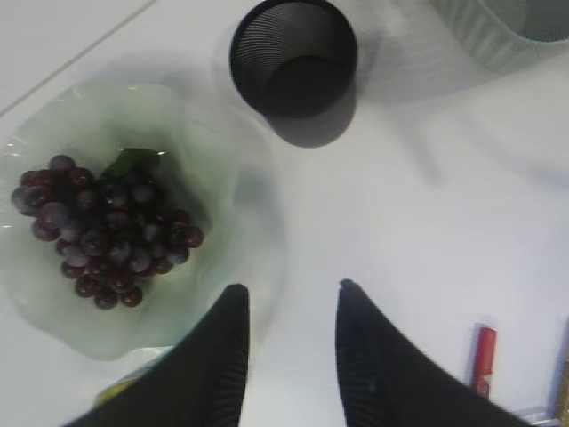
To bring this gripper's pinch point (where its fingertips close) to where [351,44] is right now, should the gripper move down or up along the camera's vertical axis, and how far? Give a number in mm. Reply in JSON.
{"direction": "up", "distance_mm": 131}

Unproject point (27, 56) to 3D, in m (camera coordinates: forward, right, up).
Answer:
(0.432, -0.253, 0.140)

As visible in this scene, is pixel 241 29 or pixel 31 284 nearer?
pixel 241 29

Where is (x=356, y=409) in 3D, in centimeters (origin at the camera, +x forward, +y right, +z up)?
(9.4, 1.5, -4.5)

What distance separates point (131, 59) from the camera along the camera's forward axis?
16.33 inches

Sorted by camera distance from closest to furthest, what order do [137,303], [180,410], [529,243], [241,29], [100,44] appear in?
[180,410]
[241,29]
[529,243]
[137,303]
[100,44]

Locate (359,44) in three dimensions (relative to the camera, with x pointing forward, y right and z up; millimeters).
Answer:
(382, 65, 135)

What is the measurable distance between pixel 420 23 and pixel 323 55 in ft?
0.29

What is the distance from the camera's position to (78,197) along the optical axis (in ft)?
1.06

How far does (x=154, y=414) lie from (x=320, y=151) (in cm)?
32.8

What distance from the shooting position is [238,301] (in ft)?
0.34

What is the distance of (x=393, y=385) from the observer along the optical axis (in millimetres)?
72

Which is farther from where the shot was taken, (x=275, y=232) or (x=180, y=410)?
(x=275, y=232)

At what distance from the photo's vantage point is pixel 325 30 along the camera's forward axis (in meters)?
0.32

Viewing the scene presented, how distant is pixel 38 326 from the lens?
14.06 inches

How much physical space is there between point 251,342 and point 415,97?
0.25 metres

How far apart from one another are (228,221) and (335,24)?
0.17m

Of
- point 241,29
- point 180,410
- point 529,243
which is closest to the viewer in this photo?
point 180,410

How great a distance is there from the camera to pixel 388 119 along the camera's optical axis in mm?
373

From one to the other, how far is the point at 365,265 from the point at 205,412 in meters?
0.31

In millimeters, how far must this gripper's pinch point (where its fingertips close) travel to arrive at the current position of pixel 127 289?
256

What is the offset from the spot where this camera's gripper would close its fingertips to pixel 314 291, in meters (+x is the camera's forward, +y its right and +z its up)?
(0.251, 0.022, -0.046)

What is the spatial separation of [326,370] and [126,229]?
198mm

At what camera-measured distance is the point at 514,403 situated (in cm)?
33.9

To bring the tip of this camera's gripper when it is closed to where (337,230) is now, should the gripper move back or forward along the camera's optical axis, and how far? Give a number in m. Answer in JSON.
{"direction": "forward", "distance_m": 0.252}

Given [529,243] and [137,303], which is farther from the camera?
[137,303]

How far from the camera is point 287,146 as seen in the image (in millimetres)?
385
